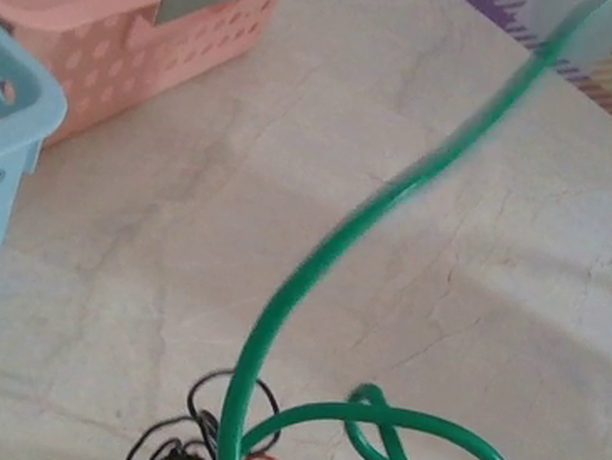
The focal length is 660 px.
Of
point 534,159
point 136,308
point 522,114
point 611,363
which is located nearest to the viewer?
point 136,308

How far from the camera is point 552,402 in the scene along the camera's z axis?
333 millimetres

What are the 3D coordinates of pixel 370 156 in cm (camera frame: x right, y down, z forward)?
(3.6, -4.2, 39.1)

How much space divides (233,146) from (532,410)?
0.643 ft

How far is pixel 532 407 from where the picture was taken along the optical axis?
323 mm

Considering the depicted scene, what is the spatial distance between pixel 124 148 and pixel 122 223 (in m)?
0.046

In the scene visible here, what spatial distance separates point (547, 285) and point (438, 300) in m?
0.086

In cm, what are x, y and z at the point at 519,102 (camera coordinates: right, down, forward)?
(15.7, -9.4, 51.5)

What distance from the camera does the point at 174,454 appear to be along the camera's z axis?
220 mm

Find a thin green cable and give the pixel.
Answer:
(278, 320)

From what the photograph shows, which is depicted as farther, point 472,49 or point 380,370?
point 472,49

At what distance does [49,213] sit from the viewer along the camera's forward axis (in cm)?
26.5

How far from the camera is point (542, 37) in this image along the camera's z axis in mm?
650

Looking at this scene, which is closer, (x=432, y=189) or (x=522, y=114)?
(x=432, y=189)

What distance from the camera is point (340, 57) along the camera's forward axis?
446mm

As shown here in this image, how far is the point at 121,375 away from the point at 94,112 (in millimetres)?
126

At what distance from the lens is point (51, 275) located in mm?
248

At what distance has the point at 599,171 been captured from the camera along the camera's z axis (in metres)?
0.506
